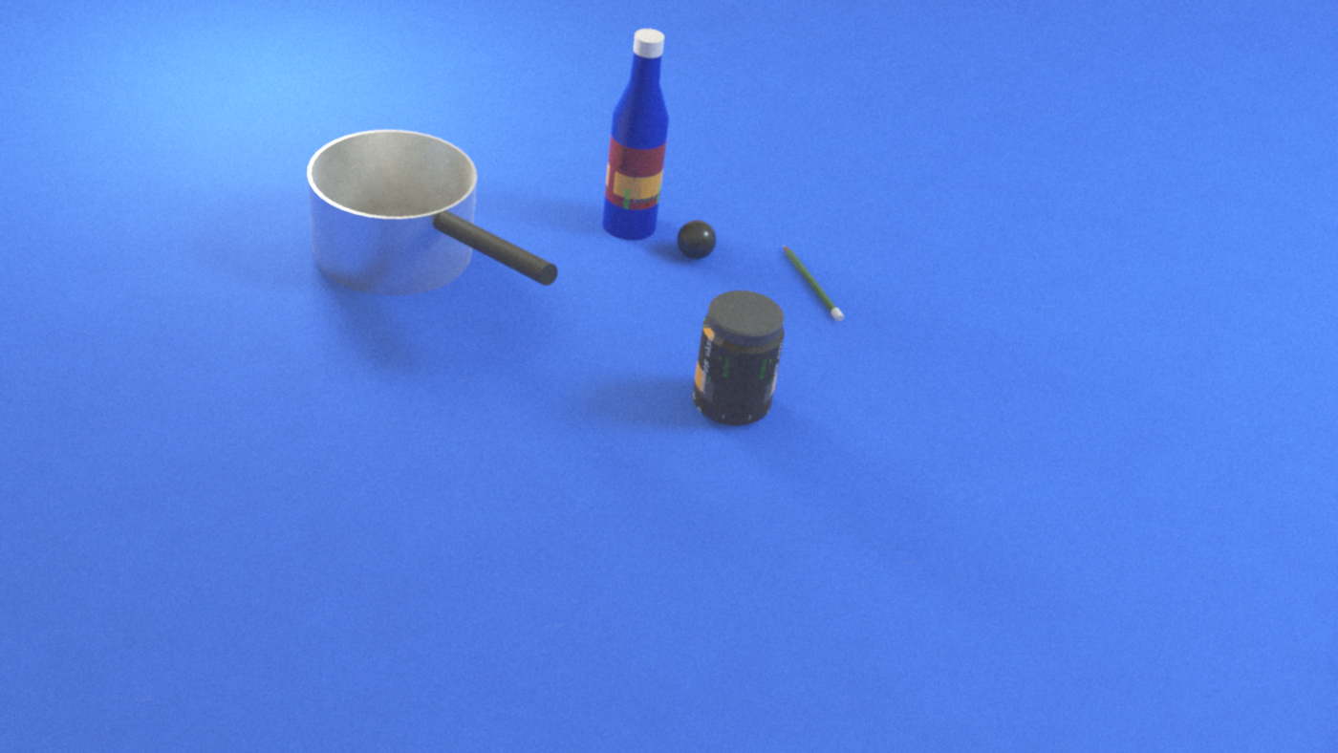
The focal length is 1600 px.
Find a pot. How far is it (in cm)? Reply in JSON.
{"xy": [401, 189], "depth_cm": 173.9}
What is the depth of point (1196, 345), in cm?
171.1
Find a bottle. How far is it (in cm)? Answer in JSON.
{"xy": [637, 145], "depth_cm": 167.9}
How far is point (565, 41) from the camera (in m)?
2.10
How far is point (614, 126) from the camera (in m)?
1.69
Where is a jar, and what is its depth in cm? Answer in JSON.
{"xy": [739, 357], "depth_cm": 146.7}
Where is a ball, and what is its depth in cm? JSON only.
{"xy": [697, 239], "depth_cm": 170.8}
